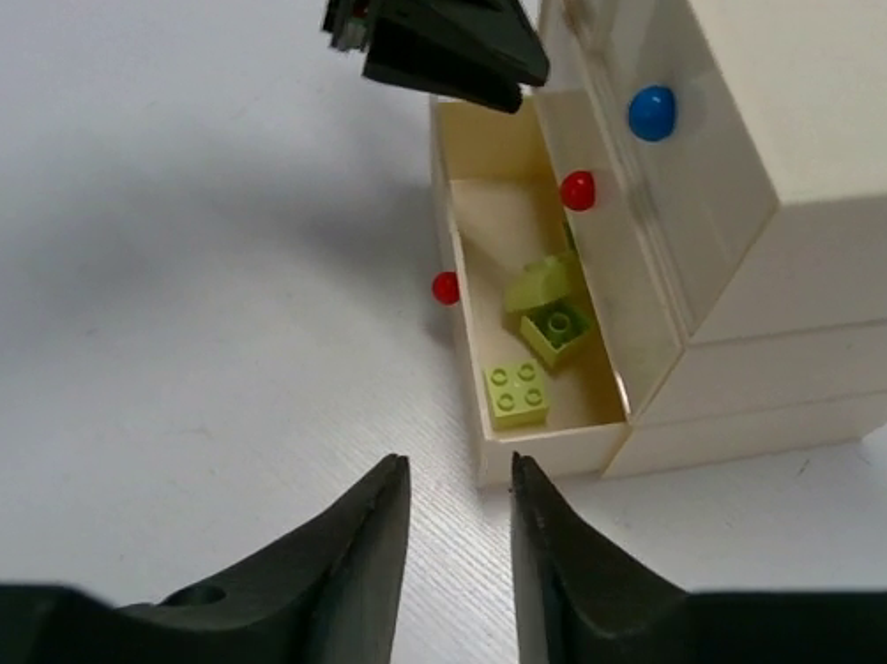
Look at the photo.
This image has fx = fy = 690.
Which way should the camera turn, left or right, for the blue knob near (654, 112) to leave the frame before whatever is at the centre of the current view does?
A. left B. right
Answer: A
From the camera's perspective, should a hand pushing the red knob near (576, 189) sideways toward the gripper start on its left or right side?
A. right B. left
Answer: A
